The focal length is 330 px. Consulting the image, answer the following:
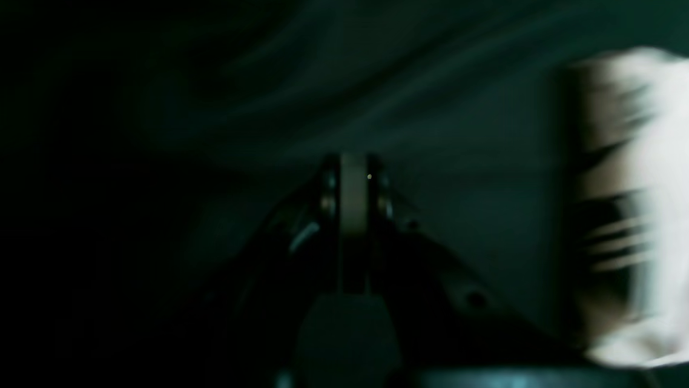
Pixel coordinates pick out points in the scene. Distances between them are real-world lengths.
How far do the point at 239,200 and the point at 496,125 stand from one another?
146 mm

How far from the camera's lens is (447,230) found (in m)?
0.179

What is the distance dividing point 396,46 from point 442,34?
27 millimetres

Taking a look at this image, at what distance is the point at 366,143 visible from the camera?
0.175 m

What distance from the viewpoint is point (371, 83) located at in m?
0.175

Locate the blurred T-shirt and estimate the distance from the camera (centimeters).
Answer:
(663, 211), 18.2 centimeters

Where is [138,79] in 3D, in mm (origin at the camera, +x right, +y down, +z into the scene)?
(-103, -57, 164)

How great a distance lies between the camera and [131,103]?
16.3 cm

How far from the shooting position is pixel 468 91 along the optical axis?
0.180m

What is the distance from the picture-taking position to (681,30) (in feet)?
0.618

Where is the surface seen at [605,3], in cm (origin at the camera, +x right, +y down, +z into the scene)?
(15.2, -11.1, 18.6)

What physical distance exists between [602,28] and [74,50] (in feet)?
0.930

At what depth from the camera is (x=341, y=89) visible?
0.174 m

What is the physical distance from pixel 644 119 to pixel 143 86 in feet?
0.894

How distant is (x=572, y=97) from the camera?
0.183 m
